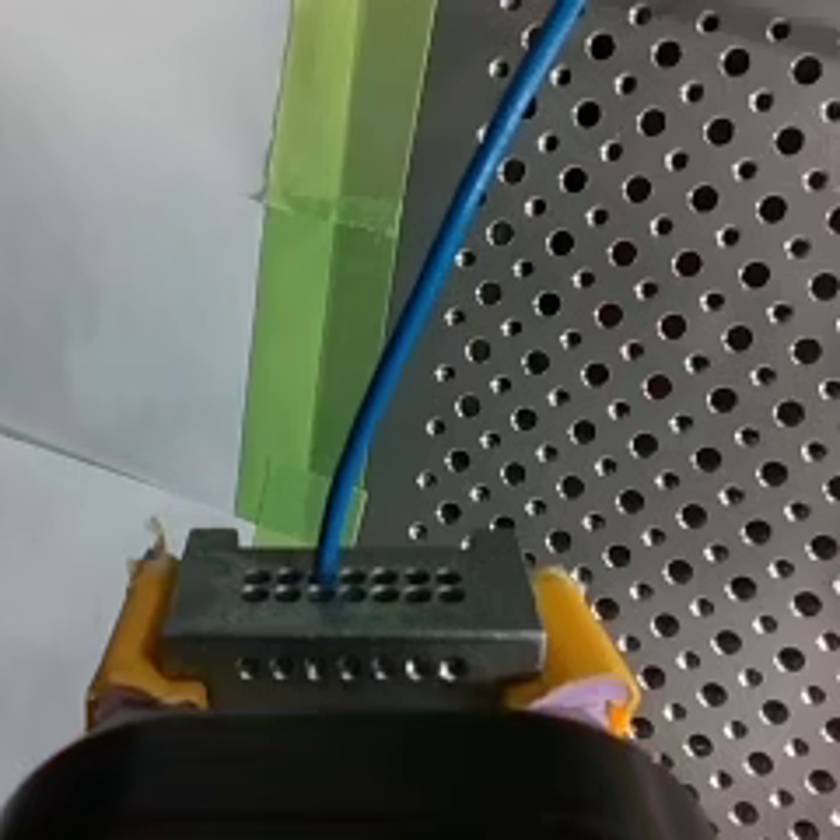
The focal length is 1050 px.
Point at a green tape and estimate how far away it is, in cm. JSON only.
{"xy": [362, 40], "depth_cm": 35.2}
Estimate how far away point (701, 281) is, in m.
0.332
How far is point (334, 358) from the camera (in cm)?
38.2
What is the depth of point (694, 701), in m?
0.365
